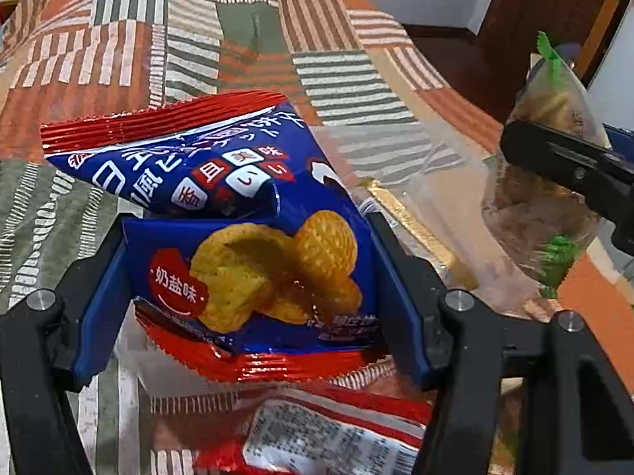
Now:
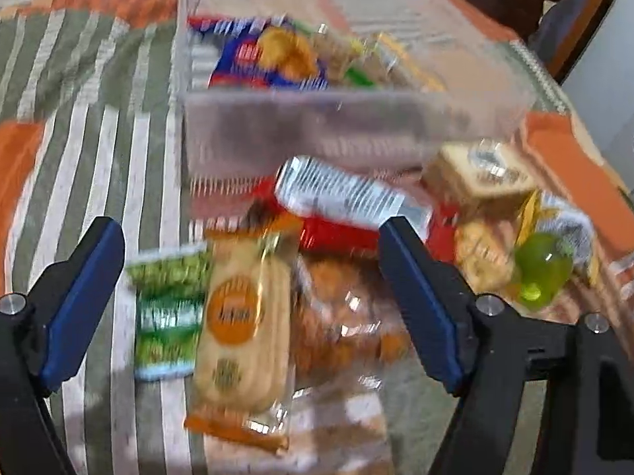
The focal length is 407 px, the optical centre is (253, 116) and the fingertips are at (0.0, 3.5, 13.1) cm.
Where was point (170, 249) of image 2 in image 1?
out of view
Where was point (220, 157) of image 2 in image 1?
[180, 384]
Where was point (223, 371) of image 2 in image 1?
out of view
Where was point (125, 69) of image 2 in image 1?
[67, 246]
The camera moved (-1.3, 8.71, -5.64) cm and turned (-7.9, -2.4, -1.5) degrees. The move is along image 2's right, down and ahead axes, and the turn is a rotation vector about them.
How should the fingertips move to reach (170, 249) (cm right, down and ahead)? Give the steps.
Match in image 1: out of view, so can't triangulate
Depth by eye: about 19.7 cm
Right of the camera: about -4.2 cm
Down from the camera: about 6.8 cm
Offset = (right, down, depth) - fingertips = (-4.2, 6.8, 19.7) - (0.0, 3.5, 13.1) = (-4.2, 3.3, 6.6) cm
Would closing now pinch that exact spot? no
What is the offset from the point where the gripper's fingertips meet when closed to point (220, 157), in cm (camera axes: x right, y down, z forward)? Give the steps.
Match in image 1: (180, 384)
Lens distortion: too large to triangulate
Depth by eye: about 24.9 cm
Right of the camera = (x - centre x) * depth / focal length = (220 - 253) * 24.9 / 407 = -2.0 cm
Down from the camera = (y - centre y) * depth / focal length = (157 - 116) * 24.9 / 407 = 2.5 cm
Offset = (right, down, depth) - fingertips = (-2.0, 2.5, 24.9) - (0.0, 3.5, 13.1) = (-2.0, -1.0, 11.8) cm
Would closing now pinch that exact spot? no
